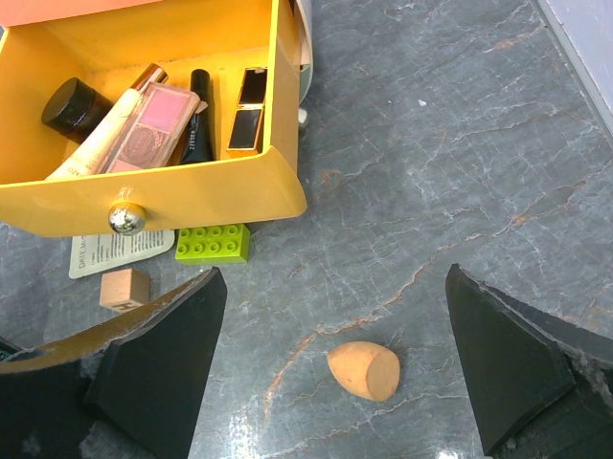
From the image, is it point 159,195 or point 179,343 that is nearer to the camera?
point 179,343

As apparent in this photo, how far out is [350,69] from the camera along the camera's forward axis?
46.1 centimetres

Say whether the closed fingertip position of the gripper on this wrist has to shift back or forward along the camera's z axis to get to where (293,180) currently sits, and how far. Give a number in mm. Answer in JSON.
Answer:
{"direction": "forward", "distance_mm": 112}

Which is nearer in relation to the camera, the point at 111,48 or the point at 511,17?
the point at 111,48

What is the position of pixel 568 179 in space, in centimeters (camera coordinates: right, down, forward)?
(23.2, -4.5, 34.8)

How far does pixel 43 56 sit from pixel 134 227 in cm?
18.5

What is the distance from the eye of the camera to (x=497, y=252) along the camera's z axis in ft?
1.105

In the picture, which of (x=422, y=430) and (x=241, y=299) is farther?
(x=241, y=299)

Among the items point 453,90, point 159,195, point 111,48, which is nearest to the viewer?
point 159,195

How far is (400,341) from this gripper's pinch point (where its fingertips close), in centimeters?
20.4

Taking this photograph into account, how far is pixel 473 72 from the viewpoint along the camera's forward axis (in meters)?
0.419

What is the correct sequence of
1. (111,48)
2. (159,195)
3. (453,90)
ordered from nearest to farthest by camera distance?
1. (159,195)
2. (111,48)
3. (453,90)

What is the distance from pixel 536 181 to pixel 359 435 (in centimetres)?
26.3

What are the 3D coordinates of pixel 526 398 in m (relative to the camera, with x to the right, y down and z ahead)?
(0.046, 0.036, 0.083)

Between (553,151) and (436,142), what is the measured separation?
0.106 metres

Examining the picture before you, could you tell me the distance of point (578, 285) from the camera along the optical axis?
31.0 cm

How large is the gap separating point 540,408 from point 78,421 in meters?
0.083

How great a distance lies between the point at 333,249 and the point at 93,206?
192 mm

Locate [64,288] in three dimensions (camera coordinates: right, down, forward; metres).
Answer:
(-0.240, 0.059, 0.430)

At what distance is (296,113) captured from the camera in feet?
0.992

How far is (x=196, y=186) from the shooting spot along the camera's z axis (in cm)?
25.4

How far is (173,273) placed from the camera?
40.6 cm

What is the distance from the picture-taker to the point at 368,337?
336 millimetres

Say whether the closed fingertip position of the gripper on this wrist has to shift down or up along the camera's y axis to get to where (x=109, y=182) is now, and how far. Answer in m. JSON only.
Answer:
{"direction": "up", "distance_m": 0.045}

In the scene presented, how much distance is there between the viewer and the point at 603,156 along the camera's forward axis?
0.348m

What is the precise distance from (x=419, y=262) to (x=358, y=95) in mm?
200

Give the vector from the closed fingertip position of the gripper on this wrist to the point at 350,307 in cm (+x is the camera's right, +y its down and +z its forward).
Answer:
(2.7, 4.9, 20.0)
